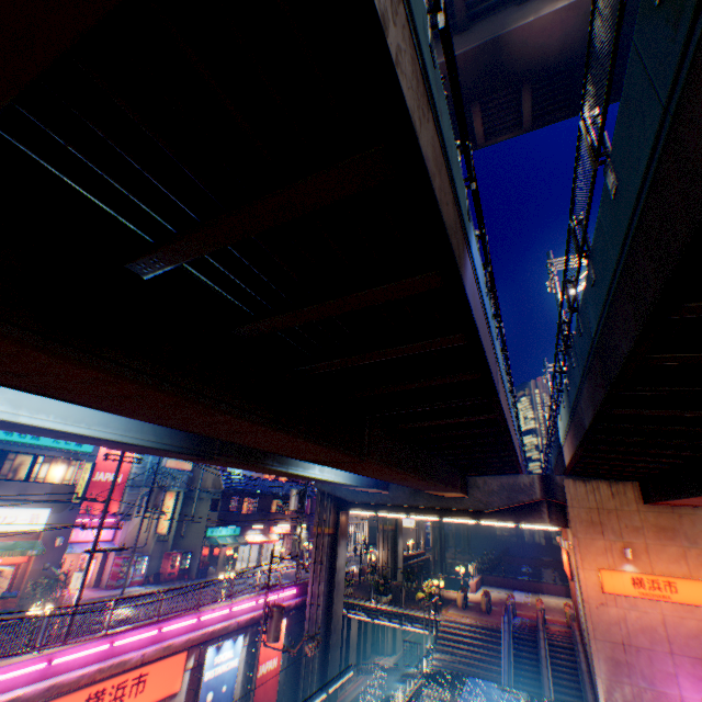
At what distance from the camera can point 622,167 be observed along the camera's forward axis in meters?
4.86

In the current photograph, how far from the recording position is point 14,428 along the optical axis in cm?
809

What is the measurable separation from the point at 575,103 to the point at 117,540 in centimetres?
4018

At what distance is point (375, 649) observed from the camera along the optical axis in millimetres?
34406

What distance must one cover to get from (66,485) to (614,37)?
31.2 meters

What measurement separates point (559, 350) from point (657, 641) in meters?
15.2

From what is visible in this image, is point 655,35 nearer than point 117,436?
Yes

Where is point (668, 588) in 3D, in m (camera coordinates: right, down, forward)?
(15.39, 11.51, 17.02)

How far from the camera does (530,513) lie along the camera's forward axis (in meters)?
22.1

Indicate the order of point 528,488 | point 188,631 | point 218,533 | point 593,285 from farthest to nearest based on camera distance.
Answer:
point 218,533
point 528,488
point 188,631
point 593,285

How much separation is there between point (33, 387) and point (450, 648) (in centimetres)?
2712

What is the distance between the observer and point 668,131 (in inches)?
141

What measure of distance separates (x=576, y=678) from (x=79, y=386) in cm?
2829

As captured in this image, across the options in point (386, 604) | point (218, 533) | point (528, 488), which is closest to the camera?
point (528, 488)

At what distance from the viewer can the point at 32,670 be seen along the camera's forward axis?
1248cm

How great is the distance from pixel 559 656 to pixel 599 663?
4565 millimetres

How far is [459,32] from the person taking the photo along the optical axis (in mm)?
14031

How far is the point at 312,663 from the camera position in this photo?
23141 mm

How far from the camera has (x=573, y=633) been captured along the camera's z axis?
21047mm

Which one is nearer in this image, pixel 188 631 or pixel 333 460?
pixel 333 460

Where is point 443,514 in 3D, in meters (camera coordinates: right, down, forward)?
(6.39, 11.30, 24.19)

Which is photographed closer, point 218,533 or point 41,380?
point 41,380

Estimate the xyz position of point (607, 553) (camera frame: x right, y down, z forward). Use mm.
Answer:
(13511, 10675, 18516)
